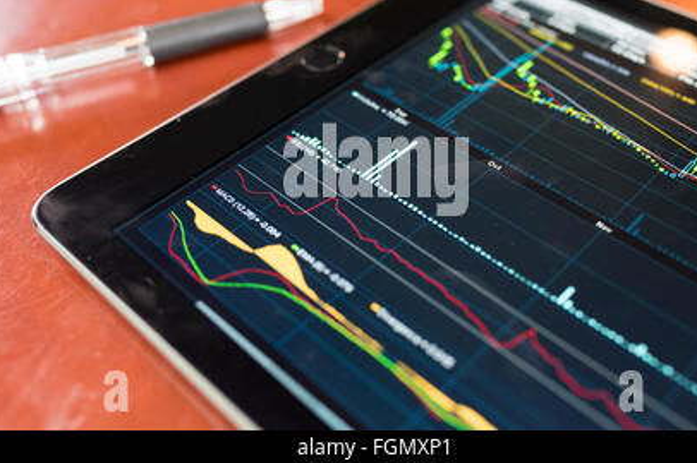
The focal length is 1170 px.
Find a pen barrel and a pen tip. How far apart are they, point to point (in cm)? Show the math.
Pen barrel: at (205, 31), depth ≈ 30.5 cm
Pen tip: at (292, 11), depth ≈ 31.4 cm
Gap in the image plane ≈ 2.3 cm
Depth gap = 31.4 - 30.5 = 0.9 cm
Total distance = sqrt(gap in the image plane^2 + depth gap^2) = sqrt(2.3^2 + 0.9^2) = 2.5 cm
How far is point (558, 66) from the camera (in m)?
0.288
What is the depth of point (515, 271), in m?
0.241
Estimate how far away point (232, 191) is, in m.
0.259
